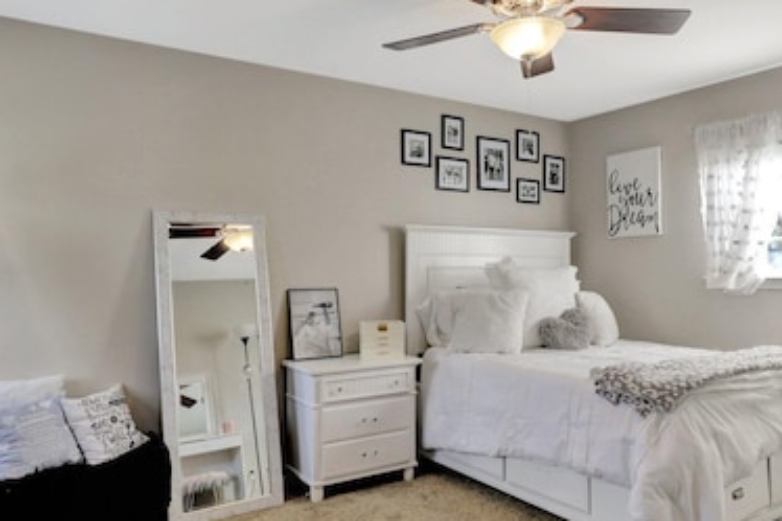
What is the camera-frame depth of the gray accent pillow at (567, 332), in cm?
394.3
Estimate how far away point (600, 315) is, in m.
4.191
